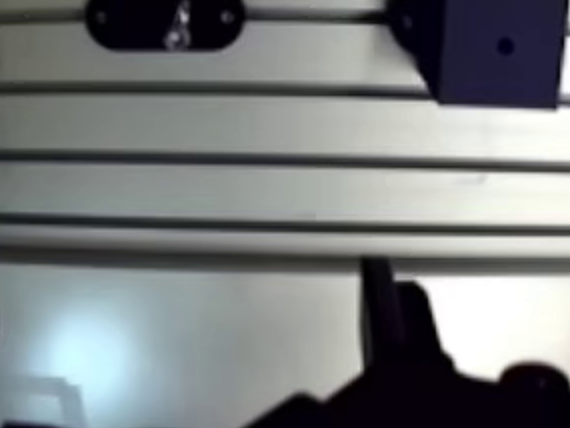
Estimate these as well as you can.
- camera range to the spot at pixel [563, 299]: 22 inches
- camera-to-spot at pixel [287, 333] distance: 23 inches
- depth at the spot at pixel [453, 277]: 22 inches
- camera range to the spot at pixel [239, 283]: 22 inches
